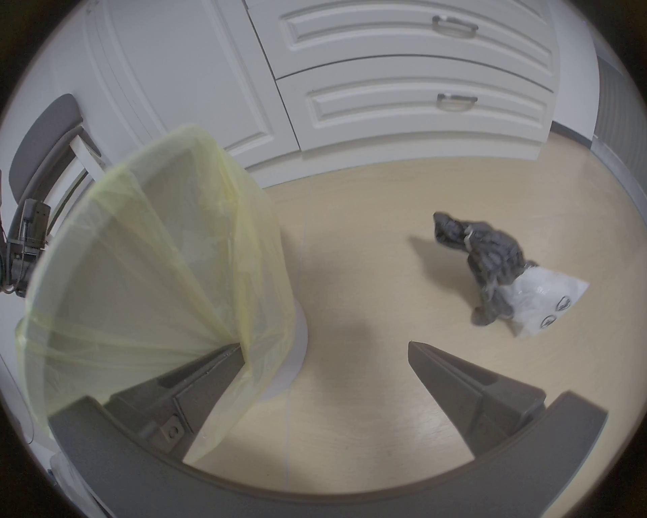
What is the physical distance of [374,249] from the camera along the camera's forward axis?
0.919 feet

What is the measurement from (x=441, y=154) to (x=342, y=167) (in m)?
0.285

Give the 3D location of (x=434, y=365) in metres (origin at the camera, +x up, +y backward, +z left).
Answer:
(-0.049, -0.064, -0.051)

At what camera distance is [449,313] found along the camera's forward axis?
7.54 inches

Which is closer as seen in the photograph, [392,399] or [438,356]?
[438,356]

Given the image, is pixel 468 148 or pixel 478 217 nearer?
pixel 478 217

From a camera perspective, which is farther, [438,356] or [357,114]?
[357,114]

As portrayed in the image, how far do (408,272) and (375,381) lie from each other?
0.154 meters

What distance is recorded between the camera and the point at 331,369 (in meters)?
0.196

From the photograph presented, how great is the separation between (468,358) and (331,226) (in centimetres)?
30.3

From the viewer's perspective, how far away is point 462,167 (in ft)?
1.137

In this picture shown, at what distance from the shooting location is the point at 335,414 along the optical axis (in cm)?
16.3

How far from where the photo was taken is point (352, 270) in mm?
269

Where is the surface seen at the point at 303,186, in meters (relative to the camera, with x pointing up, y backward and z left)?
(0.198, -0.454, 0.053)

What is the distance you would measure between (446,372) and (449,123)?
0.519 metres

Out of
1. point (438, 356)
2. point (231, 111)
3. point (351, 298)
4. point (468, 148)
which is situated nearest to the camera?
point (438, 356)

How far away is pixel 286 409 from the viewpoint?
0.177 metres

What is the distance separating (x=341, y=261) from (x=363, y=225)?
0.279 ft

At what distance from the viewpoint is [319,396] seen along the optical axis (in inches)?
7.08

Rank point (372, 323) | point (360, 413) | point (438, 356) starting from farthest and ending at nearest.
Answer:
1. point (372, 323)
2. point (360, 413)
3. point (438, 356)

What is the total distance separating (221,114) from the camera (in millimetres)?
307

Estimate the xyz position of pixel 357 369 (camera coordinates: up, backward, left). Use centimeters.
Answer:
(-13.3, -18.9, -4.2)

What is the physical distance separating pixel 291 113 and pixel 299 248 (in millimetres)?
310
